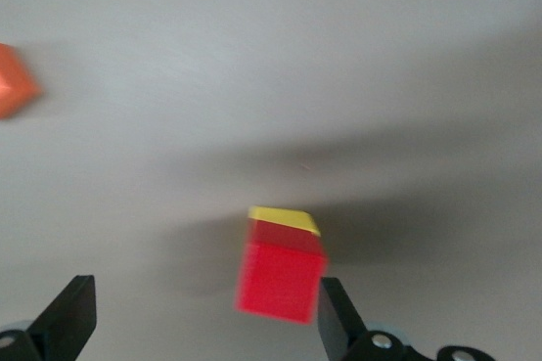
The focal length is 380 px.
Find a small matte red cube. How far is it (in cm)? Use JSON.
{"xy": [280, 276], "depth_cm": 23.9}
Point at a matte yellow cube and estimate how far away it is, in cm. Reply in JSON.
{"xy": [285, 218], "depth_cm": 30.6}
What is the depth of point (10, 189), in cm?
34.5
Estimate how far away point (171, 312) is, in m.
0.351
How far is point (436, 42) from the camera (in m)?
0.312
